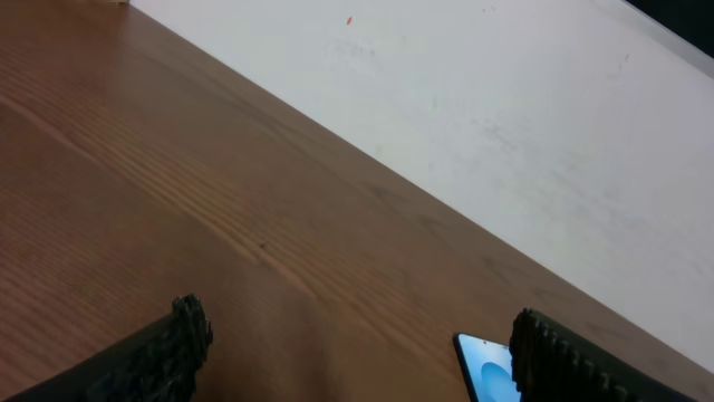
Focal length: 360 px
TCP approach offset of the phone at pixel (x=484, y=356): 18.2 centimeters
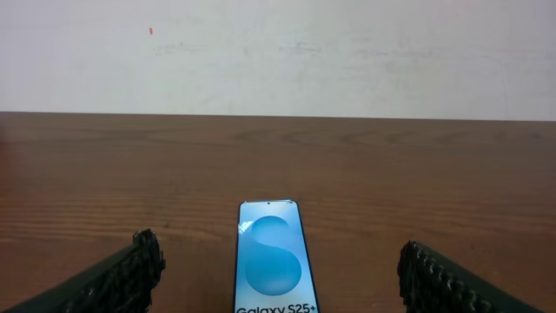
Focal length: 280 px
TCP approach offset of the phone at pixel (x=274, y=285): 11.0 centimeters
